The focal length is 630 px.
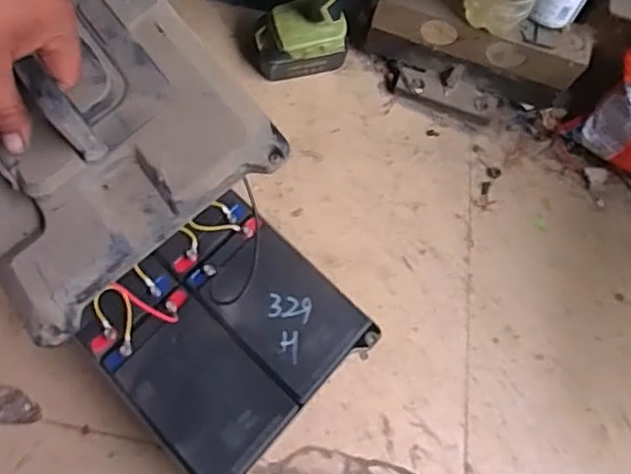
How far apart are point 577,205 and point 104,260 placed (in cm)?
60.0

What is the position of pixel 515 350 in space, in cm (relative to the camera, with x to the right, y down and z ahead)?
(20.5, 10.9, 72.6)

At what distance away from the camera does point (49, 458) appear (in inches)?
24.77

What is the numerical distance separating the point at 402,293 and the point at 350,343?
5.73 inches

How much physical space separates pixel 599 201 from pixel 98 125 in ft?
2.040

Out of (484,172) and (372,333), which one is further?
(484,172)

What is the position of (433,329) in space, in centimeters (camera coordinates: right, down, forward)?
(12.1, 9.0, 72.1)

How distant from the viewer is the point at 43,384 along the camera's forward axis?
2.121 feet

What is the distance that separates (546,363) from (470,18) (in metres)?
0.380

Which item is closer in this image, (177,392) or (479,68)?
(177,392)

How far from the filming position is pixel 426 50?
30.06 inches

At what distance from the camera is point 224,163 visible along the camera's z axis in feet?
1.298

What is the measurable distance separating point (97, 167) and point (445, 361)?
0.446m

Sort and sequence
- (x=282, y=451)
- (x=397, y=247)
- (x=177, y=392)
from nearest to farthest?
(x=177, y=392) < (x=282, y=451) < (x=397, y=247)

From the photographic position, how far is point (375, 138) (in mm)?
781

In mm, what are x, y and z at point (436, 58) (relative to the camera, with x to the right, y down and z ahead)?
(149, -226, 777)

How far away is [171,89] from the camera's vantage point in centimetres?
40.7

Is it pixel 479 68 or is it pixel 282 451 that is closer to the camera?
pixel 282 451

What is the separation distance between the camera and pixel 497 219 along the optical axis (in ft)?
2.535

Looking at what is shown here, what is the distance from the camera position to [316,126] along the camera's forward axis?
77.4cm

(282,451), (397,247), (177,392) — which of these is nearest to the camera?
(177,392)

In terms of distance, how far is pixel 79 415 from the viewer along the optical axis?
644mm

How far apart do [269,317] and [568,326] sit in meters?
0.348
